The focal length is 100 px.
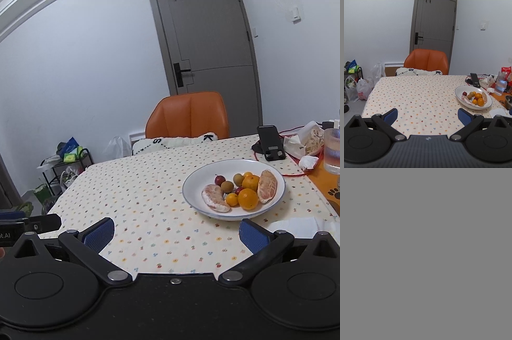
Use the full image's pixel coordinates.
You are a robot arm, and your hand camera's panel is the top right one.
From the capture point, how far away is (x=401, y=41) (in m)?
1.623

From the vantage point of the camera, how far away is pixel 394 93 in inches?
18.26

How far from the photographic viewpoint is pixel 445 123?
317 millimetres

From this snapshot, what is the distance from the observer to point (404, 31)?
5.093 feet

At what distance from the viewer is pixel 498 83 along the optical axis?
53.9 centimetres

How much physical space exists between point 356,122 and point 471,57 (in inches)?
61.82

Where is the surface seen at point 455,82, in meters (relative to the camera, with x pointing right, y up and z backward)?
(0.188, 0.010, -0.644)

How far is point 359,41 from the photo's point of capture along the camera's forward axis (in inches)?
53.73

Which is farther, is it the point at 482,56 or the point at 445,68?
the point at 482,56

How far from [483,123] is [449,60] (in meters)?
2.062

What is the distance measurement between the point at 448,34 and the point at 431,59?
1132 millimetres

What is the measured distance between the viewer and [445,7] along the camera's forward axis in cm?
148.1

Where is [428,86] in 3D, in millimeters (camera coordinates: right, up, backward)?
(1, -12, -570)

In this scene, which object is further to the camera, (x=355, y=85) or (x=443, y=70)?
(x=355, y=85)

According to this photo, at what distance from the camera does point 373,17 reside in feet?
4.102

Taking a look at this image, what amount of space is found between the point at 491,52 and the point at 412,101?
44.89 inches

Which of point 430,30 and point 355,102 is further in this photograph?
point 430,30
